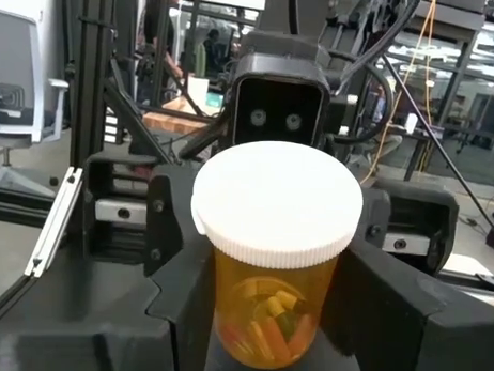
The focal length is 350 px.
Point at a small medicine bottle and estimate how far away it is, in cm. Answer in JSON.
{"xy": [278, 197], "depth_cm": 8.8}
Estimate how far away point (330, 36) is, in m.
0.349
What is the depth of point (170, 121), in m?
1.520
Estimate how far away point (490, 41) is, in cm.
447.7
